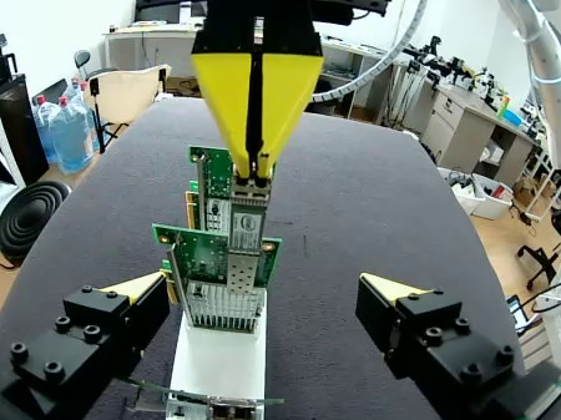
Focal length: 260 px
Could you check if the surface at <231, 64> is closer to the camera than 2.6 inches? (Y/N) N.
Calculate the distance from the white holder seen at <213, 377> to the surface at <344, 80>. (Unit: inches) 100.5
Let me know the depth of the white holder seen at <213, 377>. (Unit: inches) 7.3
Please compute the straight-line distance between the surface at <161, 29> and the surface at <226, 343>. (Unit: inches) 100.3
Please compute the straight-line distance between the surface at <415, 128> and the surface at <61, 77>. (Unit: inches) 128.4
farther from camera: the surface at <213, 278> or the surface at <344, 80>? surface at <344, 80>
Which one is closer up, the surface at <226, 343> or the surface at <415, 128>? surface at <226, 343>
